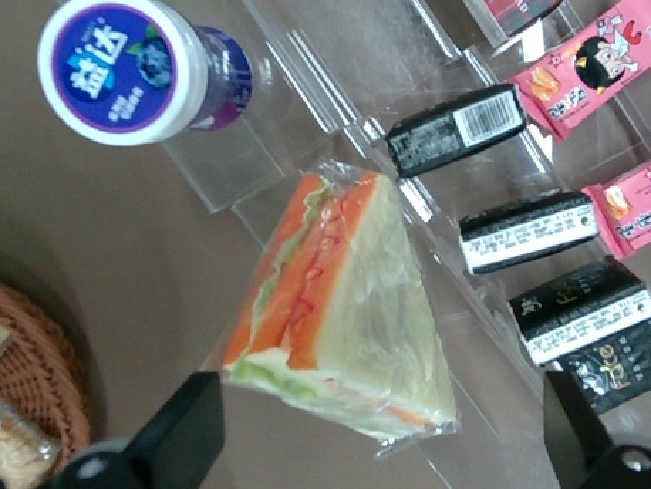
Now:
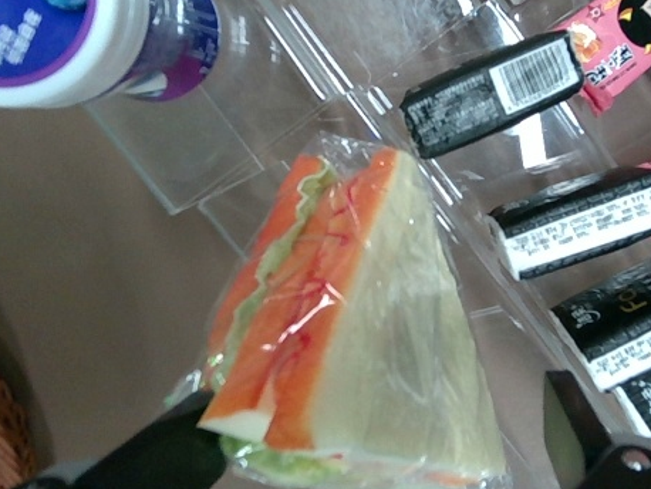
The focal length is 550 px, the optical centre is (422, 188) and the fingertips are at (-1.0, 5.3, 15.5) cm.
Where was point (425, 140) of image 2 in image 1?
[403, 164]
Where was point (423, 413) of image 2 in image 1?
[388, 362]
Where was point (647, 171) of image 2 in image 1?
[576, 194]
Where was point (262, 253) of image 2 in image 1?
[278, 248]
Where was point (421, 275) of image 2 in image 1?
[391, 267]
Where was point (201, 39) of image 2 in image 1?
[238, 89]
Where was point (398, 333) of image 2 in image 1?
[373, 307]
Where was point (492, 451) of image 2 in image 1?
[444, 399]
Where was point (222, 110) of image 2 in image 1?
[254, 131]
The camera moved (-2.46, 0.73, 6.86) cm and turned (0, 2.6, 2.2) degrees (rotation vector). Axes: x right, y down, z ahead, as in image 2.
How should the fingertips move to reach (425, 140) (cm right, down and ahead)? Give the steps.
Same point in image 1: (403, 164)
Lens distortion: small
With the camera's turn undone = (403, 164) rotated by (0, -2.6, -2.2) degrees = (377, 165)
Disparity in x = 377 − 425 = -48 px
Pixels from centre = 377 − 422 = -45 px
Depth = (focal length × move right − pixels from centre × move ahead) / disparity = (550 × (-2.46) − (-45) × 6.86) / (-48) = (-1353 − (-308.7)) / (-48) = -1044.3 / (-48) = 21.8 cm
Right of the camera = (x − centre x) × depth / focal length = (425 − 422) × 21.8 / 550 = 0.1 cm
Down from the camera = (y − centre y) × depth / focal length = (140 − 188) × 21.8 / 550 = -1.9 cm
Offset = (right, down, depth) − fingertips = (0.1, -1.9, 21.8) − (-1.0, 5.3, 15.5) = (1.1, -7.2, 6.3) cm
Between the fingers? no
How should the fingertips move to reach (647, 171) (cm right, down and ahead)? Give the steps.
Same point in image 1: (576, 194)
Lens distortion: small
With the camera's turn undone = (576, 194) rotated by (0, -2.6, -2.2) degrees = (550, 189)
Disparity in x = 550 − 647 = -97 px
Pixels from centre = 550 − 422 = 128 px
Depth = (focal length × move right − pixels from centre × move ahead) / disparity = (550 × (-2.46) − 128 × 6.86) / (-97) = (-1353 − 878.08) / (-97) = -2231.08 / (-97) = 23.0 cm
Right of the camera = (x − centre x) × depth / focal length = (647 − 422) × 23.0 / 550 = 9.4 cm
Down from the camera = (y − centre y) × depth / focal length = (171 − 188) × 23.0 / 550 = -0.7 cm
Offset = (right, down, depth) − fingertips = (9.4, -0.7, 23.0) − (-1.0, 5.3, 15.5) = (10.4, -6.0, 7.5) cm
Between the fingers? no
